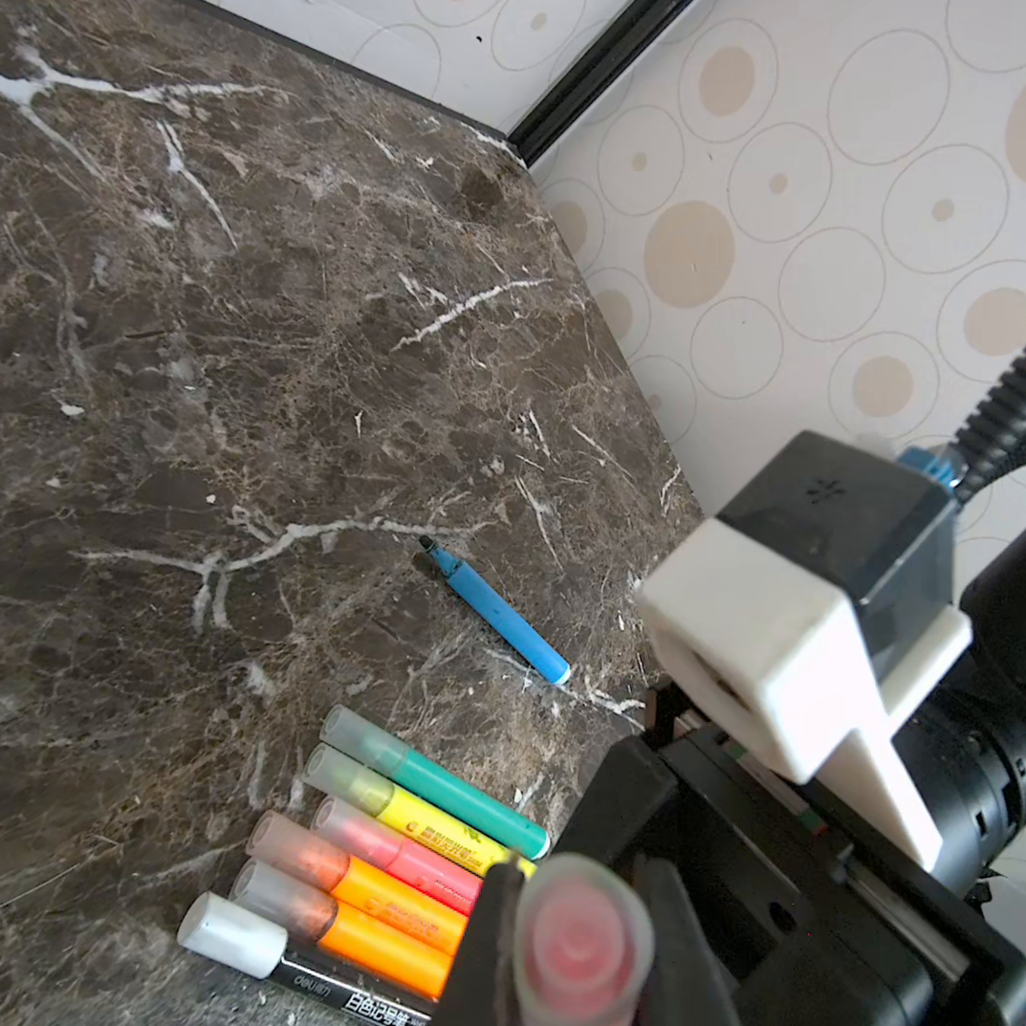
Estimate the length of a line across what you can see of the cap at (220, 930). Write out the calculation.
Physical span ≈ 3.4 cm
Edge pixels: (186, 915), (281, 957)
Apparent span = √((281 − 186)² + (957 − 915)²) = 104 px
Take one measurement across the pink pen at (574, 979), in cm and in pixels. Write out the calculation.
Physical span ≈ 1.4 cm
Edge pixels: (514, 979), (645, 979)
Apparent span = 645 − 514 = 131 px
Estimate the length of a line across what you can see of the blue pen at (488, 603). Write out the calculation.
Physical span ≈ 12.1 cm
Edge pixels: (420, 536), (566, 680)
Apparent span = √((566 − 420)² + (680 − 536)²) = 205 px
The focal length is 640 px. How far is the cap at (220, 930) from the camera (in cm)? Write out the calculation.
Depth = focal length × physical span / apparent span = 640 × 3.4 / 104 = 20.9 cm
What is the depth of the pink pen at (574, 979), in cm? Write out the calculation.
Depth = focal length × physical span / apparent span = 640 × 1.4 / 131 = 6.8 cm
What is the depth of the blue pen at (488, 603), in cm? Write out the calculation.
Depth = focal length × physical span / apparent span = 640 × 12.1 / 205 = 37.8 cm
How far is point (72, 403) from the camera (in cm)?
25.0
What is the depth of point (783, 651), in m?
0.09
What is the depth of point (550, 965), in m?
0.07
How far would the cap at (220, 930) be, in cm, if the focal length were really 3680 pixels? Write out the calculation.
Depth = focal length × physical span / apparent span = 3680 × 3.4 / 104 = 120.3 cm
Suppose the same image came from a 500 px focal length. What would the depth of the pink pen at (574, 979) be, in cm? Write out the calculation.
Depth = focal length × physical span / apparent span = 500 × 1.4 / 131 = 5.3 cm
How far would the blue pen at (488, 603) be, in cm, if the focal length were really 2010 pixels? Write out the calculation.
Depth = focal length × physical span / apparent span = 2010 × 12.1 / 205 = 118.6 cm
